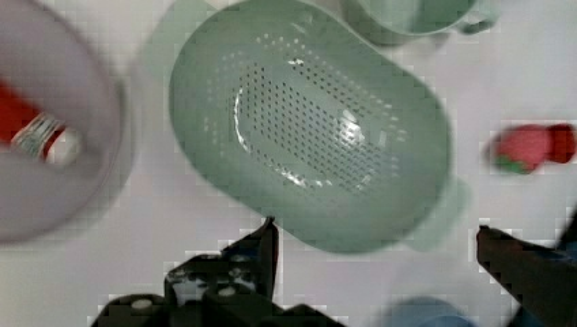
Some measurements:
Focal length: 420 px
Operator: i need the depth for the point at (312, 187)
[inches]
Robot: 16.2 inches
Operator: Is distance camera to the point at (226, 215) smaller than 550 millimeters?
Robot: yes
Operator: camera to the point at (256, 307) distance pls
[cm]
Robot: 9.4 centimeters
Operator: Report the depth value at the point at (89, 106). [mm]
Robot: 386 millimeters
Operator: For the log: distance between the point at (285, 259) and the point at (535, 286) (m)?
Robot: 0.312 meters
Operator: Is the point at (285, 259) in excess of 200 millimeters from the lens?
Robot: yes
